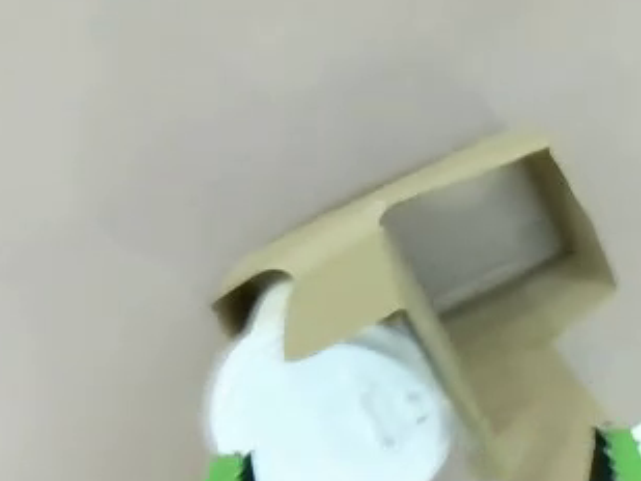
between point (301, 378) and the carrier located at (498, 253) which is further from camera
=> the carrier located at (498, 253)
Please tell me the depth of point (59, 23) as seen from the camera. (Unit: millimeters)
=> roughly 415mm
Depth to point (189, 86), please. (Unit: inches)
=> roughly 16.6in
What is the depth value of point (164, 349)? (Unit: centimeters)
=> roughly 45.0cm
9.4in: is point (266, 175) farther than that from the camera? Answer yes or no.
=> yes
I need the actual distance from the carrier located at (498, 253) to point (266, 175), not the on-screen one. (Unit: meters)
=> roughly 0.143m
